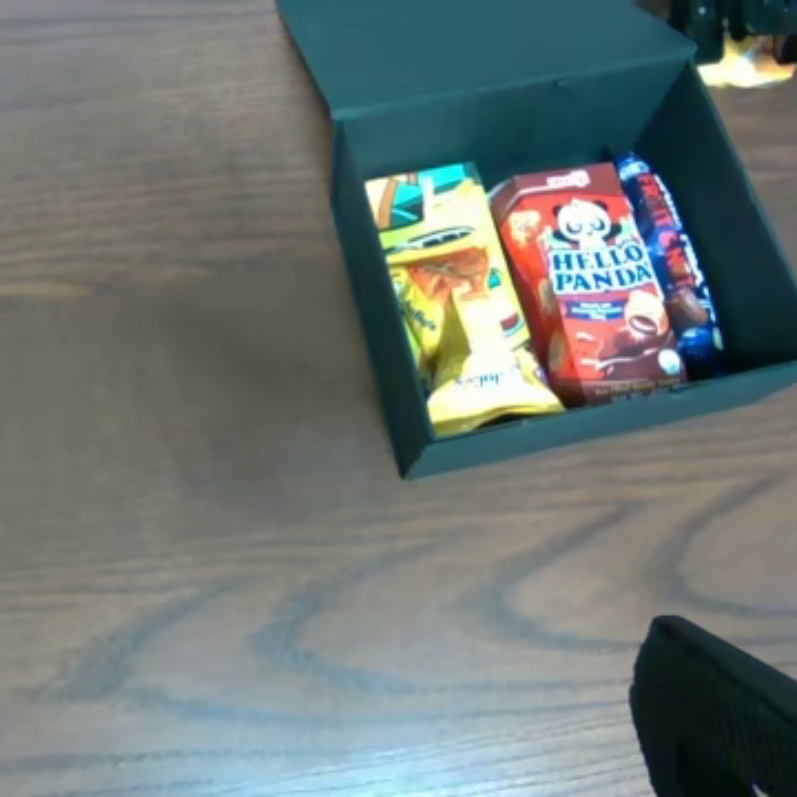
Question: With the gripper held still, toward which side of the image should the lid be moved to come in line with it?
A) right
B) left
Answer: B

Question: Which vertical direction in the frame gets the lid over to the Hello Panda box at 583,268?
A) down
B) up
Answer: A

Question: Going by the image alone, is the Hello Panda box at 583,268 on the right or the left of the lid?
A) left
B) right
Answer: B

